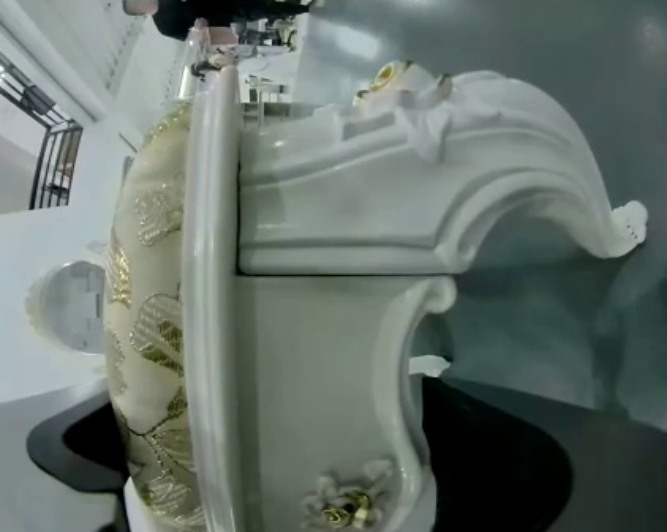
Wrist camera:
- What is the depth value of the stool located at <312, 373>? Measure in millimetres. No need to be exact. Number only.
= 64
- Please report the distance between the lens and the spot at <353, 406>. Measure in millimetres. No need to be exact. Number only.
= 66
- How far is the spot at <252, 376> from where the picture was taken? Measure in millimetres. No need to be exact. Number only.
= 60
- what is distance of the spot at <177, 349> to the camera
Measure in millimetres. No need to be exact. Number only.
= 53
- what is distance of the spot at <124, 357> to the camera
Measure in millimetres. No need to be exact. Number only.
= 49
